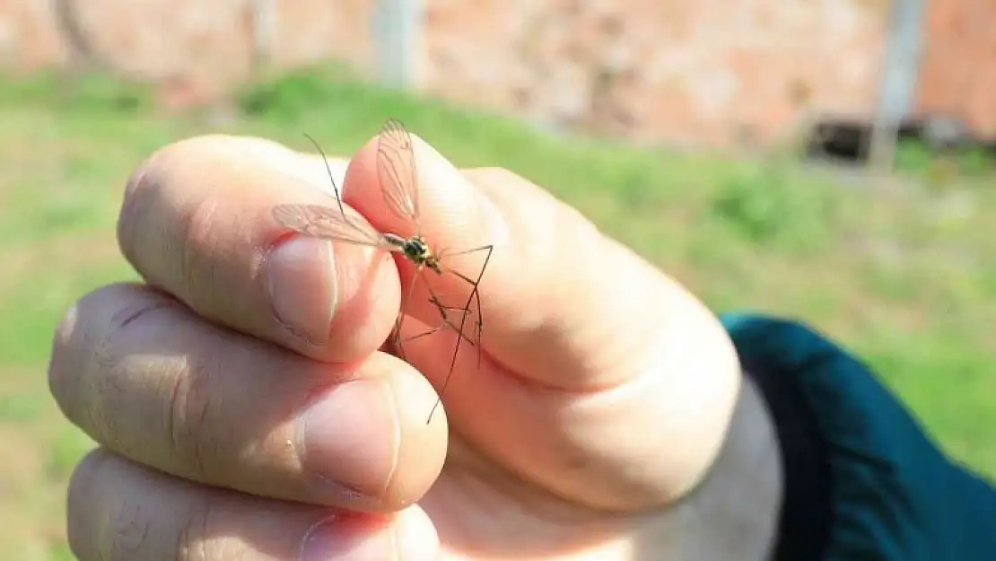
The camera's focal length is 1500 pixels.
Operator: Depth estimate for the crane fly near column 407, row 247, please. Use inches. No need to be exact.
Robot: 7 inches.
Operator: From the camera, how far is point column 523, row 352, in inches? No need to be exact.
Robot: 8 inches.
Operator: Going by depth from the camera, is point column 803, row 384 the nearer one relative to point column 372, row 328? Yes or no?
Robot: No.
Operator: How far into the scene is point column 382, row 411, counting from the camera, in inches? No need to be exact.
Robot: 7 inches.
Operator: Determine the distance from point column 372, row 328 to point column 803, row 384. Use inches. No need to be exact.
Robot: 4 inches.
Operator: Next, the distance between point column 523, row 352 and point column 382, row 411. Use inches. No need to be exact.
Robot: 1 inch.
